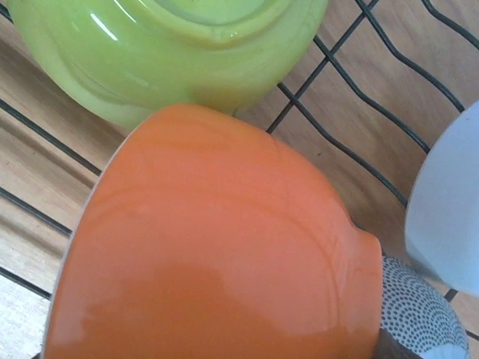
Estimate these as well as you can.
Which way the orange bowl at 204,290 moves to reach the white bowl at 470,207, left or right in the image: right.
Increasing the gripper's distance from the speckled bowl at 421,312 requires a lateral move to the left.
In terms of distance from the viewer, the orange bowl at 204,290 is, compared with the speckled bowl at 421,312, closer.
